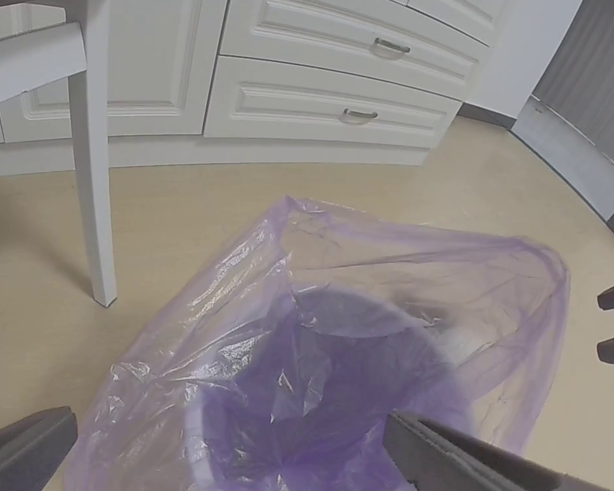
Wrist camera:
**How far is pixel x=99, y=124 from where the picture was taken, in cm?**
I'd say 25.6 centimetres.

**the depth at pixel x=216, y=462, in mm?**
It's roughly 174 millimetres from the lens.

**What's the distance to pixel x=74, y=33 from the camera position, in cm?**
18.6 centimetres.

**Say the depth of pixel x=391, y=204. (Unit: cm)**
About 93.0 centimetres from the camera.

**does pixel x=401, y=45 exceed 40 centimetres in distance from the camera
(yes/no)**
Yes

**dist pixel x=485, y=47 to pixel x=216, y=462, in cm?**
They're about 113.3 centimetres apart.

